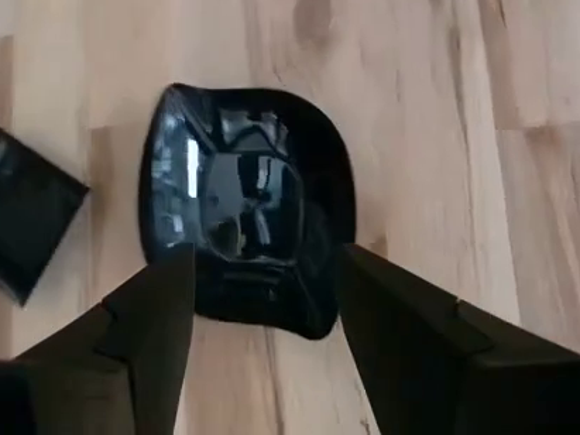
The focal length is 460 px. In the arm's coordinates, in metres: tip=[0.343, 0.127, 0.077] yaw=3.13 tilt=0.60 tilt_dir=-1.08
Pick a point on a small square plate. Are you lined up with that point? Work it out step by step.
Small square plate: at (13, 213)
Spot straight below the gripper: (307, 255)
Error right in the image ≈ -0.137 m
Error up in the image ≈ 0.018 m
Image right, in the arm's axes = (cos(yaw), sin(yaw)) = (cos(3.13), sin(3.13)) = (-1.000, 0.012)
Image up, in the arm's axes = (-sin(yaw), cos(yaw)) = (-0.012, -1.000)
Move = error right · image right + error up · image up = -0.137 · (-1.000, 0.012) + 0.018 · (-0.012, -1.000) = (0.137, -0.020) m
Goal = tip + move = (0.343, 0.127) + (0.137, -0.020) = (0.480, 0.107) m
Distance to move = √(0.137² + (-0.020)²) = 0.138 m
Lined up (within 0.02 m)? 0.138 ≥ 0.02, so no
